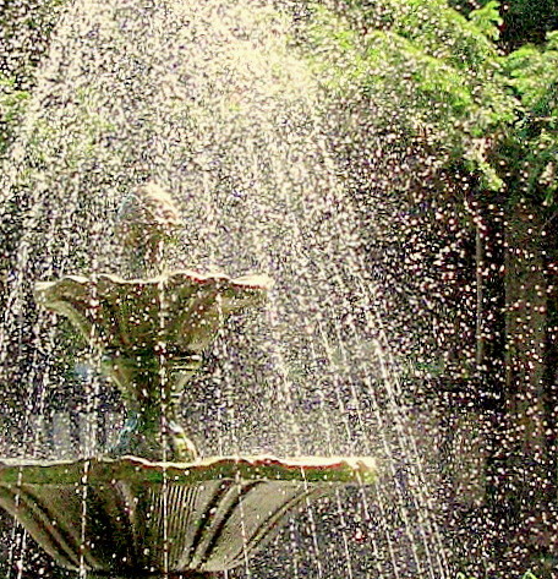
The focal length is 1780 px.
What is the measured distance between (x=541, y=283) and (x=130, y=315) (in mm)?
7794

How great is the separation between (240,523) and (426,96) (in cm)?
620

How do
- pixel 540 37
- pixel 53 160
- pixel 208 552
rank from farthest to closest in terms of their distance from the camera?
pixel 540 37 → pixel 53 160 → pixel 208 552

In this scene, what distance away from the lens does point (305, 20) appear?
37.7 feet

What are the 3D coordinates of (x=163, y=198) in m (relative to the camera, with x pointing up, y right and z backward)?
(0.27, -0.34, -5.23)

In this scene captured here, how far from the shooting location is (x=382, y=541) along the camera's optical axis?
13.1 metres

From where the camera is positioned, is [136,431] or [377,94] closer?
[136,431]

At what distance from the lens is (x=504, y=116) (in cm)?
1074

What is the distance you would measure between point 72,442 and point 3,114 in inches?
136

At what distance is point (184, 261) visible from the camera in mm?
11475

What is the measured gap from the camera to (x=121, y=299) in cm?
501

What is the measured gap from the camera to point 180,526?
476cm

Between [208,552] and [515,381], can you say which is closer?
[208,552]

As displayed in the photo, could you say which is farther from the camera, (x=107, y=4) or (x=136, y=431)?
(x=107, y=4)

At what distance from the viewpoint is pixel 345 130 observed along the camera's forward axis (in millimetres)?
11004

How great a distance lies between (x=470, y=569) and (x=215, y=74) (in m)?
3.96

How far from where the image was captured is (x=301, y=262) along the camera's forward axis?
11.8 meters

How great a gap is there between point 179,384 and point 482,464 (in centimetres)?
801

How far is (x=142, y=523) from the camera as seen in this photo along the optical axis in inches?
186

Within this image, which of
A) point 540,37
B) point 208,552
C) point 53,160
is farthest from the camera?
point 540,37

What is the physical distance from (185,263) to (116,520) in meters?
6.65

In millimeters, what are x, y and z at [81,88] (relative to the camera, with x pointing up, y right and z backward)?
(1212, -1192, -10667)

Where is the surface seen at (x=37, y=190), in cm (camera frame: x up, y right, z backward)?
(59, -144, -1050)
